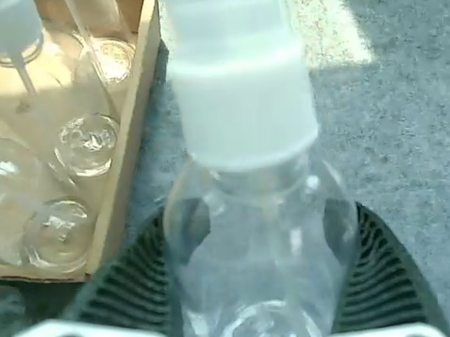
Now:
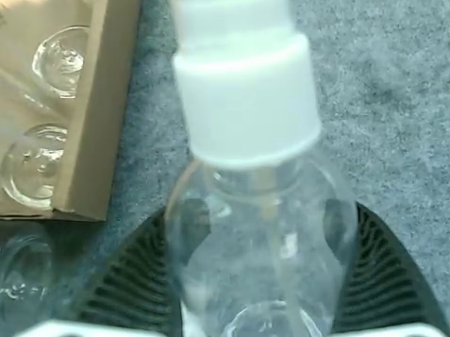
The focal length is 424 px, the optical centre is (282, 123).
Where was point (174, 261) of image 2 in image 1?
on the gripper
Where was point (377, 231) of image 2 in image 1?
on the gripper
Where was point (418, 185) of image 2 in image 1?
hidden
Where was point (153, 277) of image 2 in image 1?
on the gripper
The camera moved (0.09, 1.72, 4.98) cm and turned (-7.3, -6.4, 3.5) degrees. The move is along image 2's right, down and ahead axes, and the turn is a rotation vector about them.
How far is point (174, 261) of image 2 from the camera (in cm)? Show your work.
Same point in image 1: it moves with the camera, so can't triangulate
Depth by eye: about 10.3 cm
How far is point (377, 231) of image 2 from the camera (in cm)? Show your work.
Same point in image 1: it moves with the camera, so can't triangulate
Depth by eye: about 10.8 cm
